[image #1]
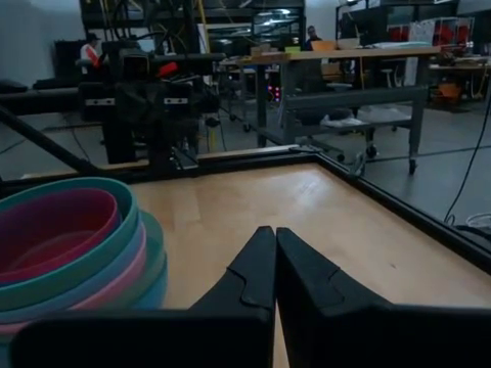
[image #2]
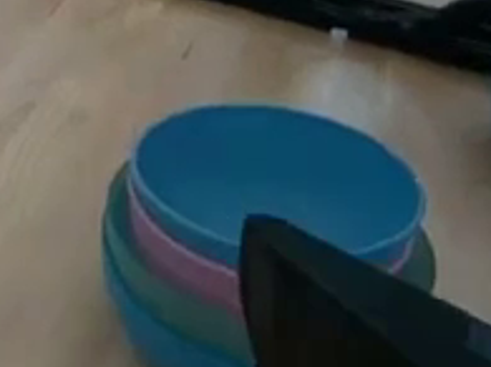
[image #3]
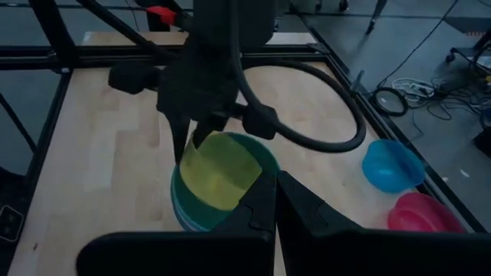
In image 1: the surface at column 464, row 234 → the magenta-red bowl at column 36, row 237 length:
1.6 ft
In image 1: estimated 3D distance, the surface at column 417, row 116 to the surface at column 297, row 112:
3.7 ft
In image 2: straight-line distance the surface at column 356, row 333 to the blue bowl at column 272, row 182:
1.2 ft
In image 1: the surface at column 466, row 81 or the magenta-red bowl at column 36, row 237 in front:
The magenta-red bowl at column 36, row 237
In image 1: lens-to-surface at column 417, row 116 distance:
10.0 ft
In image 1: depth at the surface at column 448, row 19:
17.4 ft
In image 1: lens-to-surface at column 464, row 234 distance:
1.4 ft
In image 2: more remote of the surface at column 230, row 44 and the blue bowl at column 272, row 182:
The surface at column 230, row 44
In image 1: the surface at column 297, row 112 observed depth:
9.5 ft
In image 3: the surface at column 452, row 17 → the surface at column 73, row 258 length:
16.8 ft
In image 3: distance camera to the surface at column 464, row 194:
4.9 ft
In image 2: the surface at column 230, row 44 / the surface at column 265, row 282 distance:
2.3 ft
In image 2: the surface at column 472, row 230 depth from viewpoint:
2.1 ft
